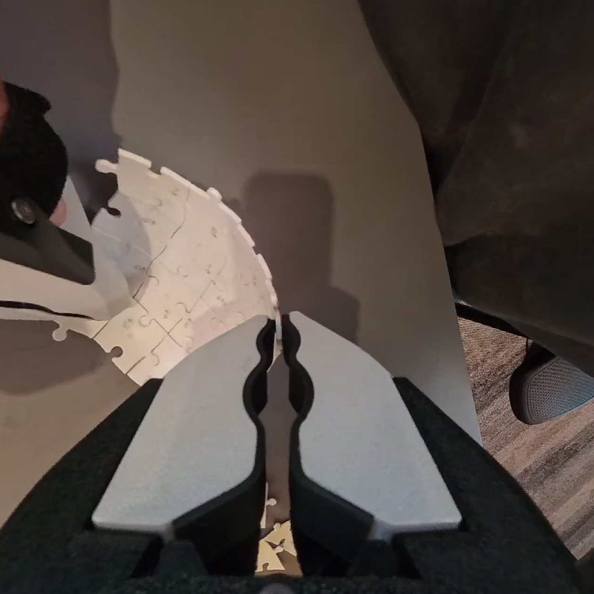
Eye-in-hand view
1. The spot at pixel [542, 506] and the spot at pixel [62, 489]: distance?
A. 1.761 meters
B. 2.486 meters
B
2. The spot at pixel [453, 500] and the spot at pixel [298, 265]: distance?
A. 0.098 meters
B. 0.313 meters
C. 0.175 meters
C
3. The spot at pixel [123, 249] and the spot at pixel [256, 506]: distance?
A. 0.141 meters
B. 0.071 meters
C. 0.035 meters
A
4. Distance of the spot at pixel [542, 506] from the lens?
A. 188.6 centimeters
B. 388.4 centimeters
A
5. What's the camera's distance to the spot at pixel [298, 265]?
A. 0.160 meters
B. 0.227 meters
B
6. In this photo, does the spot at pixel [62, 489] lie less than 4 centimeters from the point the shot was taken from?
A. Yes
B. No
B
